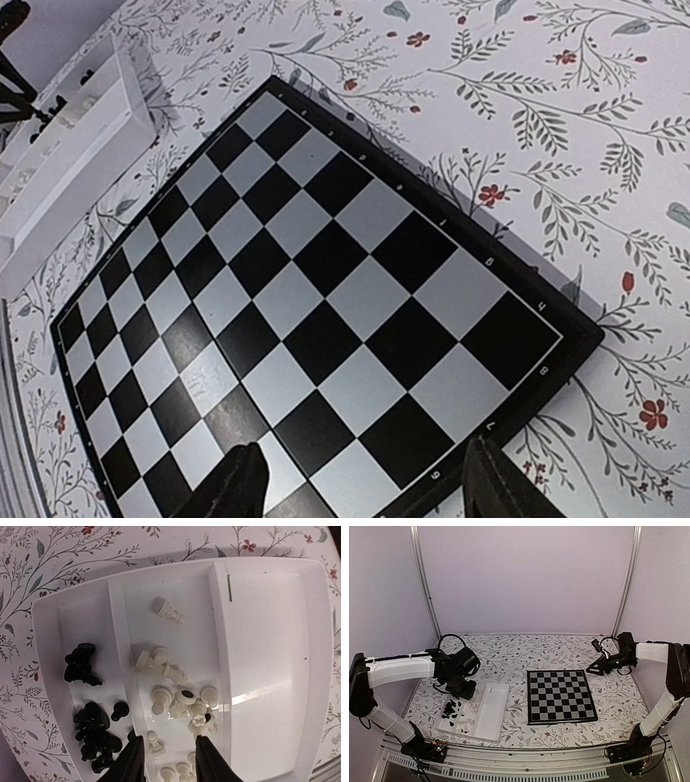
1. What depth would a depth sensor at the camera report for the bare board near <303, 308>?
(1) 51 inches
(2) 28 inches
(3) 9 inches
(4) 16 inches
(3) 9 inches
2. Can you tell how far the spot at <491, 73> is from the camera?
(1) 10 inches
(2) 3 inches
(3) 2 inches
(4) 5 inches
(1) 10 inches
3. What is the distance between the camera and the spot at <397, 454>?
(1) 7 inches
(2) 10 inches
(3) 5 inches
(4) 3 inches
(1) 7 inches
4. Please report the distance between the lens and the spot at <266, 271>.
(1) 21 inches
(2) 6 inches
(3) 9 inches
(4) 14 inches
(3) 9 inches
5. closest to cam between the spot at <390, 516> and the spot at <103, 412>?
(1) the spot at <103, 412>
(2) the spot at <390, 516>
(2) the spot at <390, 516>
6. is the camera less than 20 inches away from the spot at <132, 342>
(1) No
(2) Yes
(2) Yes
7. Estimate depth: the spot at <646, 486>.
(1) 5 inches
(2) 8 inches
(1) 5 inches
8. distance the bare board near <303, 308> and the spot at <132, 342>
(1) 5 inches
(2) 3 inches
(1) 5 inches
